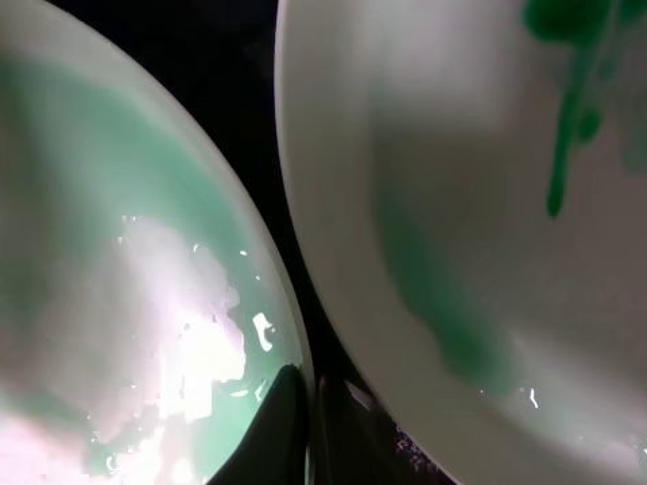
Q: What's the depth to the point at (30, 431)?
A. 18 mm B. 111 mm C. 61 mm D. 33 mm
A: B.
Q: What is the distance between the camera and the point at (43, 243)?
A. 103 mm B. 54 mm C. 196 mm D. 29 mm
A: A.
Q: Tell me the distance from the viewpoint to the point at (557, 163).
A. 153 mm B. 83 mm
A: B.
Q: What's the 3D distance the point at (43, 243) to the point at (494, 94)?
A. 55 mm B. 384 mm C. 106 mm D. 201 mm
A: C.
Q: What's the distance to the point at (504, 150) from the camera position?
A. 83 mm B. 211 mm C. 336 mm D. 133 mm
A: A.
